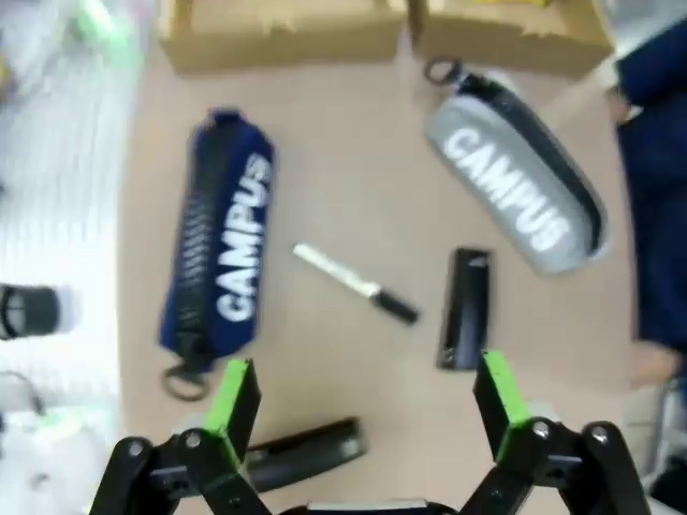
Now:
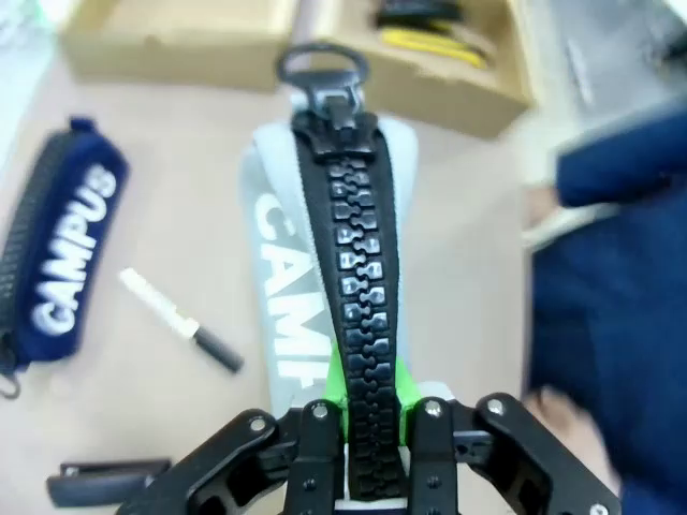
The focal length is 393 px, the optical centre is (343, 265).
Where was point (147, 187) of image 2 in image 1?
[295, 166]
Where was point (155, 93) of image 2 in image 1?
[273, 76]
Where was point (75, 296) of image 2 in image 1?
[251, 282]
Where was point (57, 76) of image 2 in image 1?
[154, 75]
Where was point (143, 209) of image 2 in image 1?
[297, 188]
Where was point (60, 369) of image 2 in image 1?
[244, 356]
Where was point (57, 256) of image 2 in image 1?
[229, 248]
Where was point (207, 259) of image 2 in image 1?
[371, 224]
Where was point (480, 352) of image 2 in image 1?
[603, 273]
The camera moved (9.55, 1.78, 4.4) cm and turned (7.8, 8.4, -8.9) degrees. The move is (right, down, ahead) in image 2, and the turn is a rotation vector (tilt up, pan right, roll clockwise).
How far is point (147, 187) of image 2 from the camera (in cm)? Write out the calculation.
In image 1: (295, 166)
Lens distortion: too large to triangulate
Depth by eye ≈ 34.1 cm
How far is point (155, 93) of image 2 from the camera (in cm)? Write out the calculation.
In image 1: (273, 76)
Lens distortion: too large to triangulate
Depth by eye ≈ 36.0 cm
